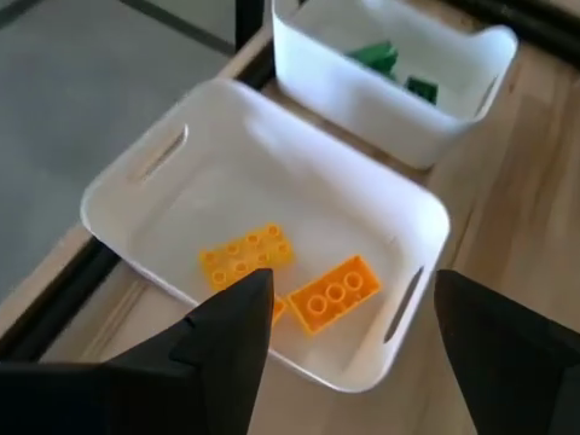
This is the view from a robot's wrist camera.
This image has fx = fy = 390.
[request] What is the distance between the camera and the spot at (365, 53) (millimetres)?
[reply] 369 millimetres.
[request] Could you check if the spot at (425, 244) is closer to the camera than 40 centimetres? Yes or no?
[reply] Yes.
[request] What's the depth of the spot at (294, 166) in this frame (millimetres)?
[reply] 311 millimetres.
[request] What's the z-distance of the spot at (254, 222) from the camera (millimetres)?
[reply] 314 millimetres.
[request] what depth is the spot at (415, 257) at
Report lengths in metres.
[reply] 0.286 metres.
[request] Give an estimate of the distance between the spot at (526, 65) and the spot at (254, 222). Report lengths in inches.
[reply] 15.0 inches.
